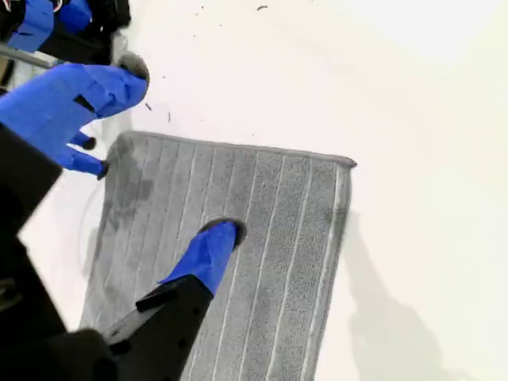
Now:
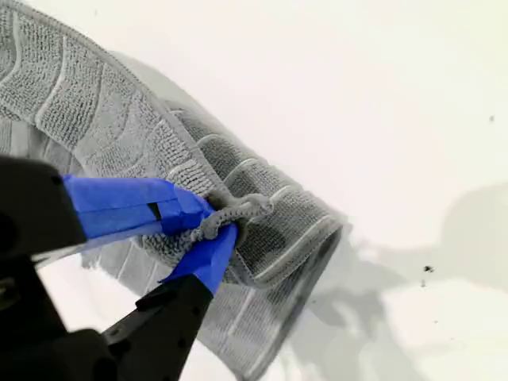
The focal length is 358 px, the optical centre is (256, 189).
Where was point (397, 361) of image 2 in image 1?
out of view
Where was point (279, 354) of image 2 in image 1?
out of view
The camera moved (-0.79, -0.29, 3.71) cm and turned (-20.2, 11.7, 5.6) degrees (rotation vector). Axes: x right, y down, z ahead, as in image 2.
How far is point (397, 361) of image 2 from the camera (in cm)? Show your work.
In image 1: out of view, so can't triangulate
Estimated depth ≈ 18.1 cm
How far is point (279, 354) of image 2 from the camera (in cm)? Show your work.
In image 1: out of view, so can't triangulate
Estimated depth ≈ 21.6 cm
